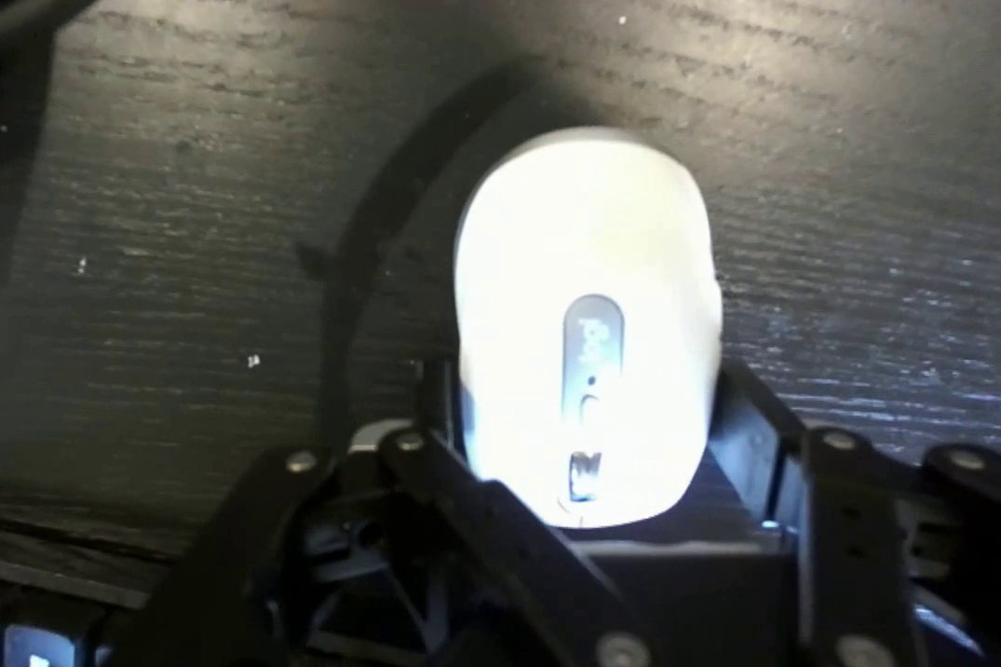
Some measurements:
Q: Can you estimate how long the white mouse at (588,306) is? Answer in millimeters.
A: I make the white mouse at (588,306) about 87 millimeters.
